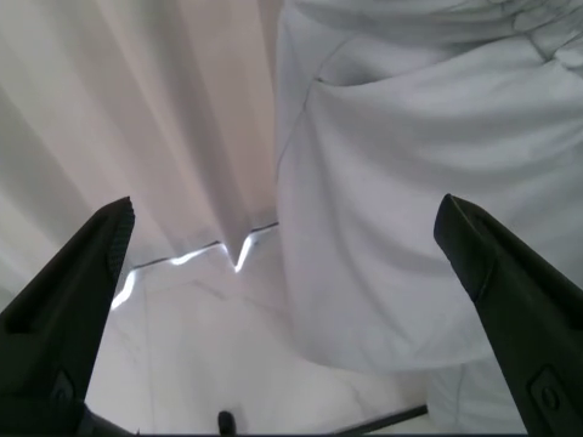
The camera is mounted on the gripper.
Need depth of point [247, 63] from the camera. Reply in plain English. Answer: It's about 867 mm away.
Who's farther from the camera here, point [345, 264] or point [252, 270]? Reply in plain English. Answer: Point [252, 270], it's more distant.
400 mm — is point [38, 29] closer than that to the camera? (yes/no) Answer: no
